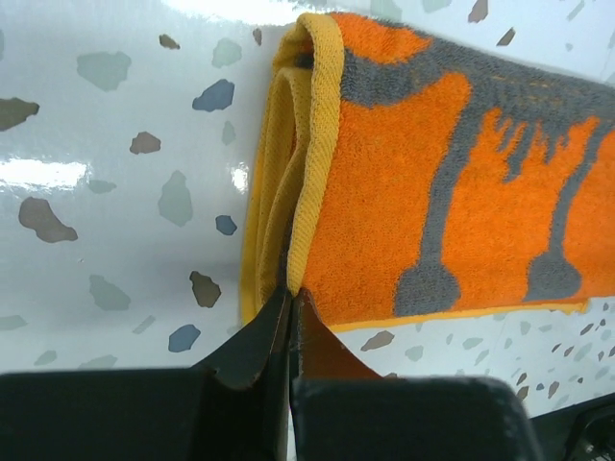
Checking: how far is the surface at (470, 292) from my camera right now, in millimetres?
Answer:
roughly 184 mm
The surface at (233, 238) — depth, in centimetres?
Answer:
roughly 15.5 cm
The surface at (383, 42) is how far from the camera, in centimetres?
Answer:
roughly 12.8 cm
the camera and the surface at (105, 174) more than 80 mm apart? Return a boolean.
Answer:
true
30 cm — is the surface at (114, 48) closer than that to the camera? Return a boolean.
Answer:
true
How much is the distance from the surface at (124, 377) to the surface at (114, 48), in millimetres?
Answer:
roughly 117 mm
